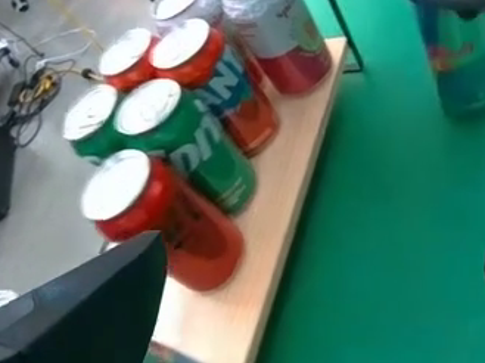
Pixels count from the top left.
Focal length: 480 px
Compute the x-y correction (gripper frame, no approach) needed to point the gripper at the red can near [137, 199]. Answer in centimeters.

The in-plane displacement from the gripper axis to the red can near [137, 199] amounts to 10.4 centimeters to the left and 6.6 centimeters down.

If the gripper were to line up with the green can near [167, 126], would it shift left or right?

I'd say left.

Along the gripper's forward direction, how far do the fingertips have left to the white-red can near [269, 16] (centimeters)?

31.7 centimeters.

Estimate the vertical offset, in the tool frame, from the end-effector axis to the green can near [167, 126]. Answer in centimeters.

Shift 3.2 centimeters down.

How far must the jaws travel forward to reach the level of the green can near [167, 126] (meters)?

Close to 0.233 meters.

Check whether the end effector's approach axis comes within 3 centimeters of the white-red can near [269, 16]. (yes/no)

no

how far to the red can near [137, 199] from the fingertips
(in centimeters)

I estimate 22.0 centimeters.

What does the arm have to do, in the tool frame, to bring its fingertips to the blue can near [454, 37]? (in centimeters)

Shift 11.7 centimeters to the right, 2.7 centimeters up and 27.3 centimeters forward.

